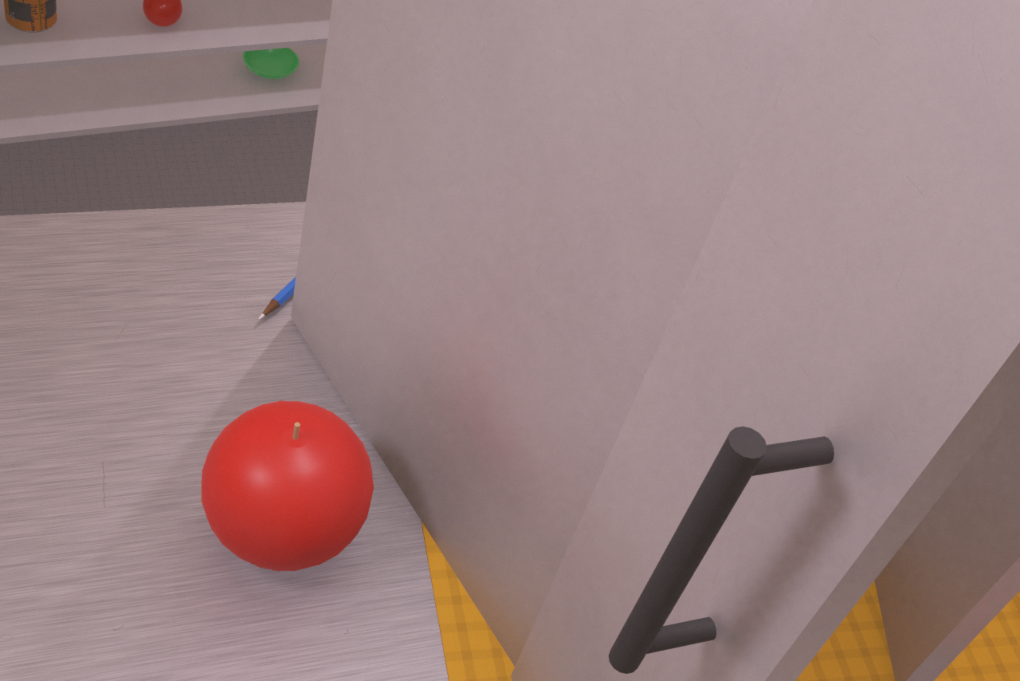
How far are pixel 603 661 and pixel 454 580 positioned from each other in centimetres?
15.4

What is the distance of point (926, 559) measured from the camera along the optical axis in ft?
2.18

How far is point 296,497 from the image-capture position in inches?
23.41

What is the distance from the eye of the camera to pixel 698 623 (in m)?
0.43

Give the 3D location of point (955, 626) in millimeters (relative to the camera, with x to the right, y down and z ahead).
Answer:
(217, 139, 624)

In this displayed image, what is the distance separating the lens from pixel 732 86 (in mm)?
394

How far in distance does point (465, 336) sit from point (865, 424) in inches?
10.43

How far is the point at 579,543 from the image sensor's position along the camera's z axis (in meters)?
0.54

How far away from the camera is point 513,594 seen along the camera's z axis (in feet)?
2.02

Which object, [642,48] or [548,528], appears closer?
[642,48]

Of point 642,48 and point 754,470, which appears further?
point 642,48

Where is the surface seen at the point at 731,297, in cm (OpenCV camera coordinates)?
(7.0, -1.4, 40.5)

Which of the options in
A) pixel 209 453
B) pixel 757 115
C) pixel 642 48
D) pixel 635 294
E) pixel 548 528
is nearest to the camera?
pixel 757 115

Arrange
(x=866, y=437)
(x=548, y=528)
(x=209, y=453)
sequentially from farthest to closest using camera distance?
(x=209, y=453) > (x=548, y=528) > (x=866, y=437)

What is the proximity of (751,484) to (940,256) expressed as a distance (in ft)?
0.38

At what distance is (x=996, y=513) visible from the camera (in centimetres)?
60.4

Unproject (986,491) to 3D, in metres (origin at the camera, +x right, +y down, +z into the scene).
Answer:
(0.229, 0.073, 0.616)

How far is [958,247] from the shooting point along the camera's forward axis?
307 mm

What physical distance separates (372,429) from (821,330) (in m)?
0.38

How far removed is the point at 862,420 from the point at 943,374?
3.6 centimetres

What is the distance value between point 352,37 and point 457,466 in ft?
0.69

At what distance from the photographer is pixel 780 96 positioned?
36.9 centimetres
